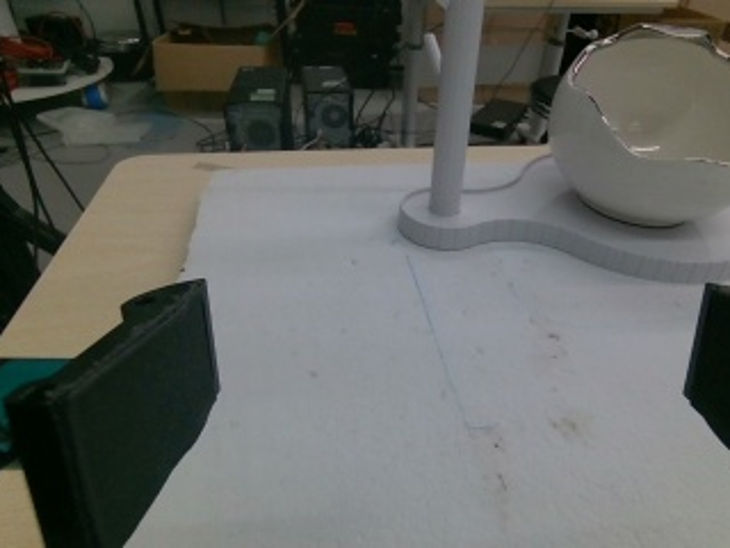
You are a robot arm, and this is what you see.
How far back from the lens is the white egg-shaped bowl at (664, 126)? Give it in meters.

0.345 meters.

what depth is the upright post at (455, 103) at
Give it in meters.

0.277 meters.

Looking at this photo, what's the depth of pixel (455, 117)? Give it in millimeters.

281 millimeters.

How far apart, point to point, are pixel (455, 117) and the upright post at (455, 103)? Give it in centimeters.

0.8 centimeters.

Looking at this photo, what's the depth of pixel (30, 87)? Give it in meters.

2.242 meters.

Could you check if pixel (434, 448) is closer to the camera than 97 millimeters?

No.

